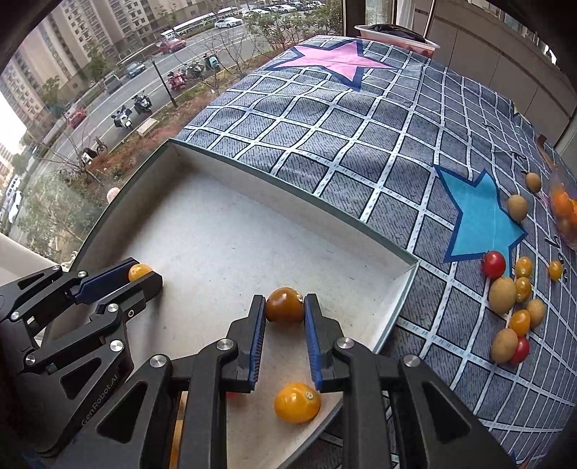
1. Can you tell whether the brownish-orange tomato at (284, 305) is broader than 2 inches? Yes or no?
No.
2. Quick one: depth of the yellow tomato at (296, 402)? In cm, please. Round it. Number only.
9
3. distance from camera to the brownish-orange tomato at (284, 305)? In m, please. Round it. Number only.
0.11
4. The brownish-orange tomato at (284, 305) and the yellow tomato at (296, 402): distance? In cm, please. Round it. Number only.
5
